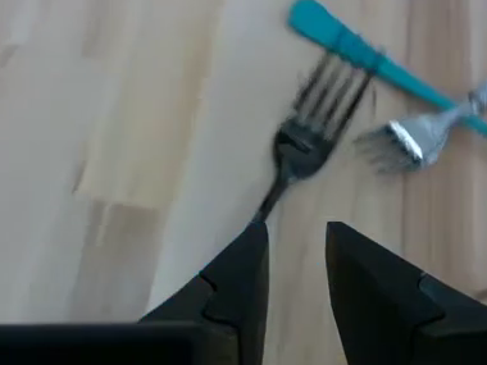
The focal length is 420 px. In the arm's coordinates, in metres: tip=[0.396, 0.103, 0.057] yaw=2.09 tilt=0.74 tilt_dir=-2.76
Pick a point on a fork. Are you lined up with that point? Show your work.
Fork: at (309, 128)
Spot straight below the gripper: (266, 273)
Offset right in the image ≈ 0.019 m
Offset up in the image ≈ 0.064 m
Image right, in the arm's axes = (cos(yaw), sin(yaw)) = (cos(2.09), sin(2.09)) = (-0.496, 0.868)
Image up, in the arm's axes = (-sin(yaw), cos(yaw)) = (-0.868, -0.496)
Move = offset right × image right + offset up × image up = 0.019 × (-0.496, 0.868) + 0.064 × (-0.868, -0.496) = (-0.065, -0.015) m
Goal = tip + move = (0.396, 0.103) + (-0.065, -0.015) = (0.331, 0.088) m
Distance to move = √((-0.065)² + (-0.015)²) = 0.067 m
Lined up (within 0.02 m)? 0.067 ≥ 0.02, so no
